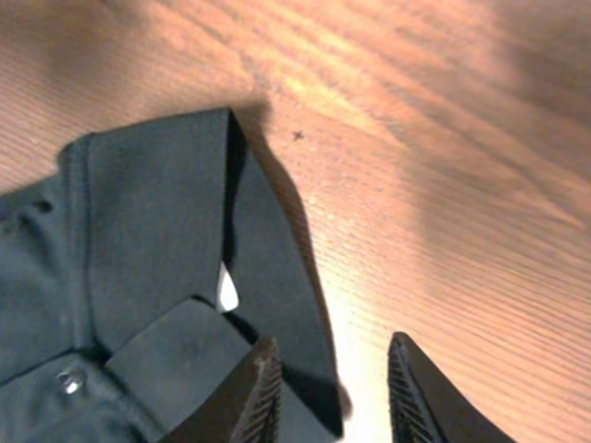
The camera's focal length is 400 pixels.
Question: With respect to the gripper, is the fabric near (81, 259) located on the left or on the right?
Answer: left

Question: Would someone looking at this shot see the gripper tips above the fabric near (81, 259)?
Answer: no

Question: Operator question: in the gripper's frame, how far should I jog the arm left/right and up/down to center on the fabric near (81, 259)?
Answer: left by 13.1 centimeters / down by 3.3 centimeters

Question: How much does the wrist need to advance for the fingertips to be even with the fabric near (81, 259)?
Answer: around 10.7 centimeters

